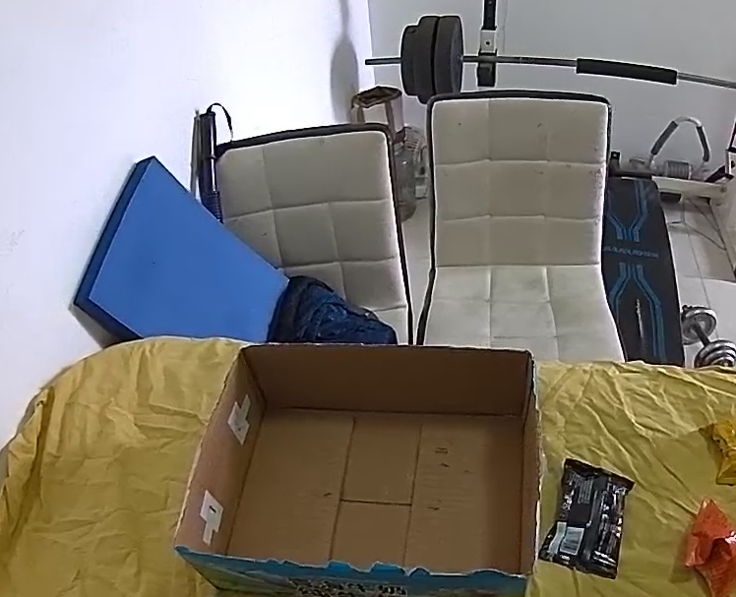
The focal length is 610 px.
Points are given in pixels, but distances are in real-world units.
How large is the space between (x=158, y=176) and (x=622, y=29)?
1745mm

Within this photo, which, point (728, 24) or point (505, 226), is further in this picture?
point (728, 24)

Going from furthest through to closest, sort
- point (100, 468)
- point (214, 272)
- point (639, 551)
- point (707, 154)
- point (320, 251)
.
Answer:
point (707, 154) → point (320, 251) → point (214, 272) → point (100, 468) → point (639, 551)

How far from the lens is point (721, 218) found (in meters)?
2.049

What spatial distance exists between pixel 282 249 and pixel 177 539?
32.29 inches

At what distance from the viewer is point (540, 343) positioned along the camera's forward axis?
3.819ft

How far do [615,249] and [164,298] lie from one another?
4.445 ft

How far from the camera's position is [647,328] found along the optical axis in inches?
61.11

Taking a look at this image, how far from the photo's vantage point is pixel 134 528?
2.064 feet

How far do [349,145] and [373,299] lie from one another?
342 millimetres

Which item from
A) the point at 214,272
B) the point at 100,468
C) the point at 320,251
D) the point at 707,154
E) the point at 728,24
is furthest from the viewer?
the point at 707,154

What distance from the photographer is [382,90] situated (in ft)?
6.928

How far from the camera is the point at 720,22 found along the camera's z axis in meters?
1.775

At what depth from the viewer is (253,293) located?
3.792 ft

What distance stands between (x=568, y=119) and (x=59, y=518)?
1132 millimetres

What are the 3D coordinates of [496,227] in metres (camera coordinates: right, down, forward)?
(0.279, -0.162, 1.324)

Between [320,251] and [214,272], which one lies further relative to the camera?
[320,251]

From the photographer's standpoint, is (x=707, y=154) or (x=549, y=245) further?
(x=707, y=154)

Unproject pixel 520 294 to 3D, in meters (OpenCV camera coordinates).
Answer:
(0.328, -0.012, 1.290)

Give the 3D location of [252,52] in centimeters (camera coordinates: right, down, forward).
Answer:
(-29.2, -59.0, 134.4)

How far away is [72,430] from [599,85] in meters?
2.036

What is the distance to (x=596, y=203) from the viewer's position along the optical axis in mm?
1244

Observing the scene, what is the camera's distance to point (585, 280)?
4.241 ft
